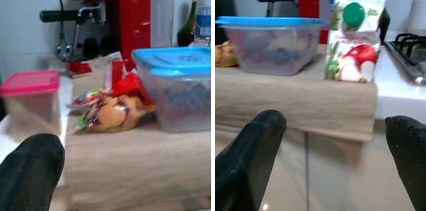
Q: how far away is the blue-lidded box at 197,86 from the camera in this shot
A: Roughly 280 mm.
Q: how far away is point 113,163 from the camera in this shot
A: Roughly 269 mm.
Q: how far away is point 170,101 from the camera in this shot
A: Roughly 284 mm.
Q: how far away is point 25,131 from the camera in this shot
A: Roughly 308 mm.
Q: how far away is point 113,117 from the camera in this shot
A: Roughly 297 mm.
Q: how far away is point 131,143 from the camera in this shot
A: Roughly 270 mm.
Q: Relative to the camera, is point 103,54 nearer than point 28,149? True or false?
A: False.
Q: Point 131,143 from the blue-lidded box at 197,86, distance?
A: Roughly 101 mm.
